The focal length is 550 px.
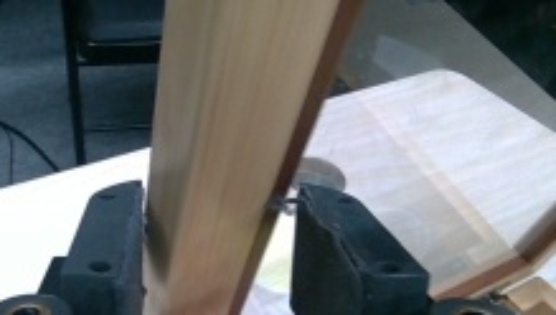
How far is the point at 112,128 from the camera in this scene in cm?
146.9

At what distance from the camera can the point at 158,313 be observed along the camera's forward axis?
0.384 feet

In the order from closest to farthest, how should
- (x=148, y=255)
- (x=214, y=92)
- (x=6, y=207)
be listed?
(x=214, y=92) < (x=148, y=255) < (x=6, y=207)

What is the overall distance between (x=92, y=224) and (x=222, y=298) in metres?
0.046

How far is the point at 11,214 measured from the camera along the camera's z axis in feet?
1.192

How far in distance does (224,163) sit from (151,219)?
0.087 ft

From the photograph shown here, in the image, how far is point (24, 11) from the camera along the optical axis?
1.892 metres

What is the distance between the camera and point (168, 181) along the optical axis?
9.2cm

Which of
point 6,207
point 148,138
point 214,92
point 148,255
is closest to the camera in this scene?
point 214,92

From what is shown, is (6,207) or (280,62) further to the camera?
(6,207)

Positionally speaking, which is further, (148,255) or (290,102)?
(148,255)

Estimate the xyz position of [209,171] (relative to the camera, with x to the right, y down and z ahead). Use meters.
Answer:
(-0.011, 0.002, 0.087)

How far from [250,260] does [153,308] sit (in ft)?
0.087

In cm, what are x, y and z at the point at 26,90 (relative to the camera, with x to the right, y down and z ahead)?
(-73.7, -20.3, 154.0)

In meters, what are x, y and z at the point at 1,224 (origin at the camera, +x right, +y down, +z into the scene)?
(-0.192, 0.046, 0.355)

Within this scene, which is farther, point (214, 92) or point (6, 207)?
point (6, 207)

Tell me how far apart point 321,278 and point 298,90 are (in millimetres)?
30

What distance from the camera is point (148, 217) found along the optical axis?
10.6cm

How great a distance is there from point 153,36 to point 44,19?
1045 mm

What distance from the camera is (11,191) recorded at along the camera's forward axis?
38.0 centimetres

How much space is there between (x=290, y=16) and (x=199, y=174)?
0.090 feet

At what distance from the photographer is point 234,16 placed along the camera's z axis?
0.072 metres

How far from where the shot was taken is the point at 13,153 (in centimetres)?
132.6
